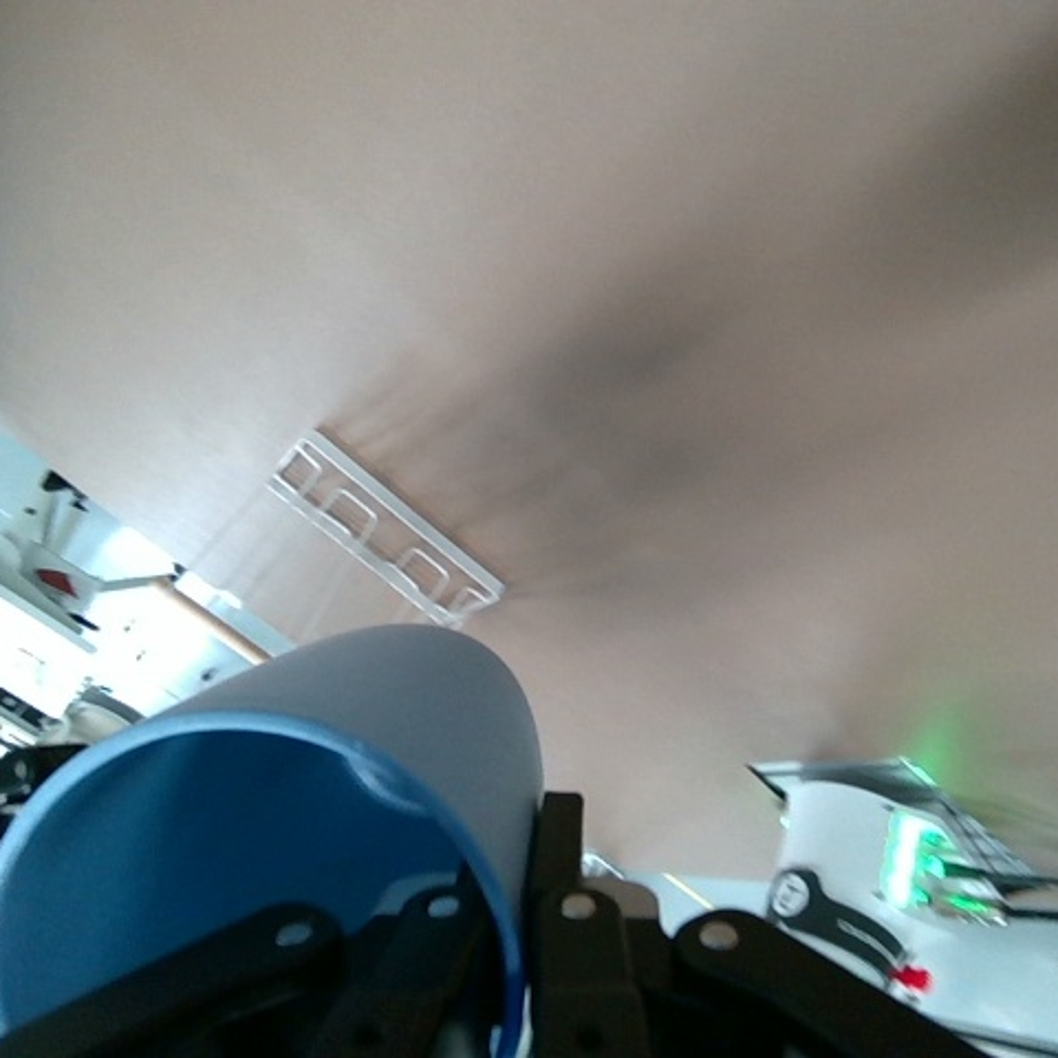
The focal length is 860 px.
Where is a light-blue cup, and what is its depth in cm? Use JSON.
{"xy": [203, 787], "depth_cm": 17.2}
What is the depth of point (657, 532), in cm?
63.8
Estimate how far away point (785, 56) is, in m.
0.350
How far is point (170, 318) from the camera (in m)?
0.707
